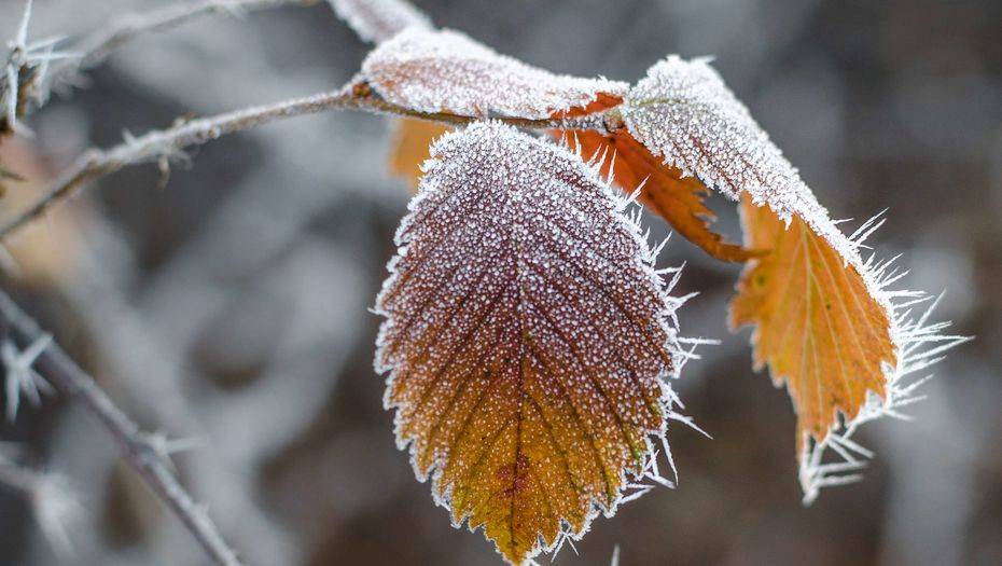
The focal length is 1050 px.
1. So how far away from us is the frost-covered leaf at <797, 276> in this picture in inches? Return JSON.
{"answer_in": 4.9}
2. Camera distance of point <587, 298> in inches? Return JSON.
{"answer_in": 4.1}
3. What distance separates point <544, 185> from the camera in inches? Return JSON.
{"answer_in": 4.2}
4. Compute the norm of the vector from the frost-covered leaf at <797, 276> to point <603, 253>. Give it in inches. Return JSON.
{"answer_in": 1.3}
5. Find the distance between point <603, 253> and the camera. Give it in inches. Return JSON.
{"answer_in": 4.1}
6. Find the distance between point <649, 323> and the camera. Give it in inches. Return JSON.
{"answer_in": 4.1}
